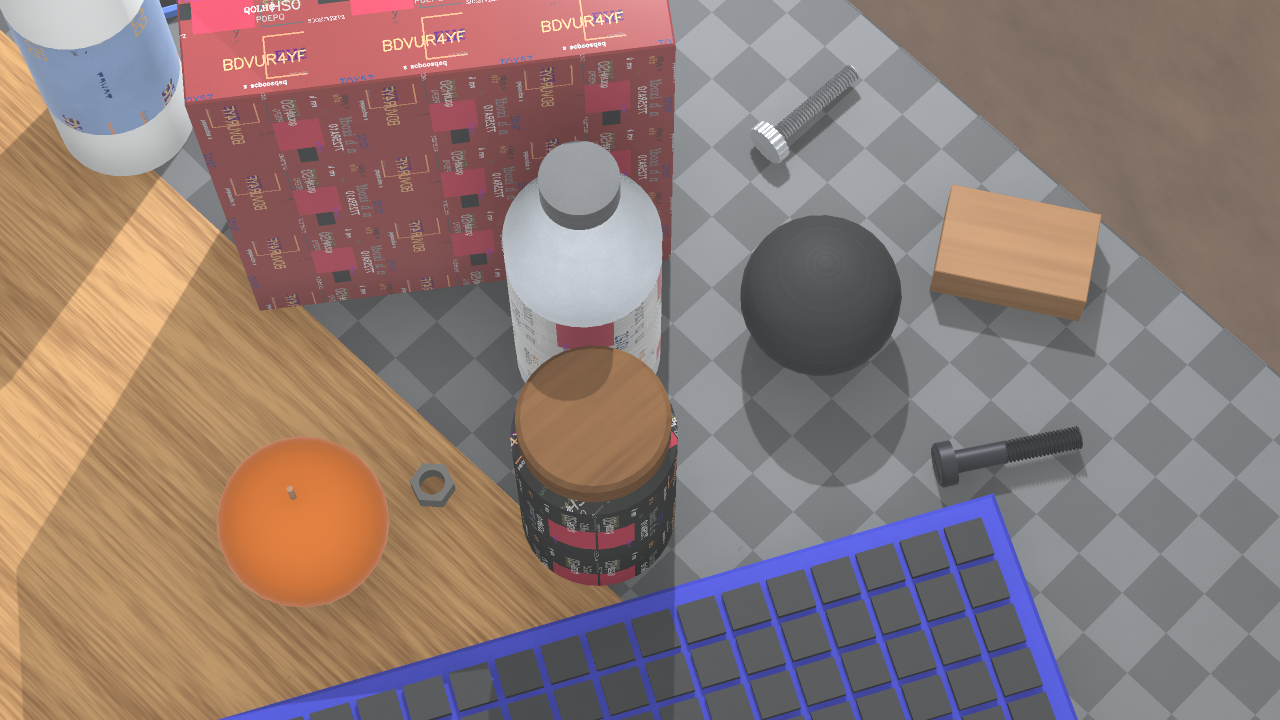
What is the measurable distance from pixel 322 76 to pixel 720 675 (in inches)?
11.33

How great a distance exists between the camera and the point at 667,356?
1.078 metres

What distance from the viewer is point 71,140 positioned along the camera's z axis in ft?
3.572

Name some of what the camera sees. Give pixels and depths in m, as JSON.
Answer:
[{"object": "ball", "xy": [820, 295], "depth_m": 1.019}, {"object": "bottle", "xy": [583, 260], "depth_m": 0.942}]

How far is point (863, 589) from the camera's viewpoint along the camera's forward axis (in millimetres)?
1026

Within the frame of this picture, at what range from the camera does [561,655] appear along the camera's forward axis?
39.88 inches

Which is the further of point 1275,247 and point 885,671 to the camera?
point 1275,247

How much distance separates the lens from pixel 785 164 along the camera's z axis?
43.75 inches

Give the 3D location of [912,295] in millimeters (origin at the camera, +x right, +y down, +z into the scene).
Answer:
(117, -28, 1088)

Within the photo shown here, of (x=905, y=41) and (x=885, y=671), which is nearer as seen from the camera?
(x=885, y=671)

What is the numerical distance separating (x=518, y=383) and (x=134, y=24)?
217 mm

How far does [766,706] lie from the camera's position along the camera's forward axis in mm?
1005

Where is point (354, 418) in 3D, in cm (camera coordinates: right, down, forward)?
(-12.0, 2.5, 106.7)

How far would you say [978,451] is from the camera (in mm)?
1047

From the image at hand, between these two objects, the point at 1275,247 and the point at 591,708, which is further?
the point at 1275,247

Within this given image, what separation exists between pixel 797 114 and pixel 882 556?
204mm

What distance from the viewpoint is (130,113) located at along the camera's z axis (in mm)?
1060

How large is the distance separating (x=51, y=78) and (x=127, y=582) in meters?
0.208
